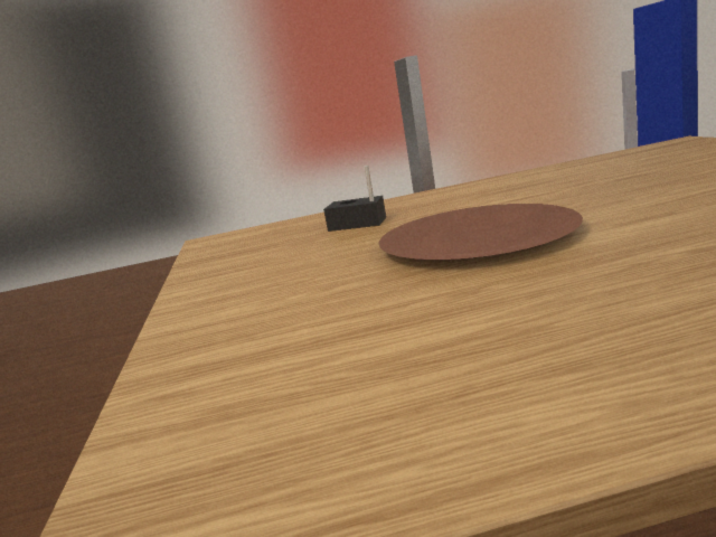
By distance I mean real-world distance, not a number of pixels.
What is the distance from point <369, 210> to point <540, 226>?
293 millimeters

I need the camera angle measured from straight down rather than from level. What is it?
74°

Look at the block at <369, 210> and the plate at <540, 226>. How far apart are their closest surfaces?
88 millimeters

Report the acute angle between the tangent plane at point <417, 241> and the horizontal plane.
15°

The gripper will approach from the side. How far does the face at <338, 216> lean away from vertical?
0°

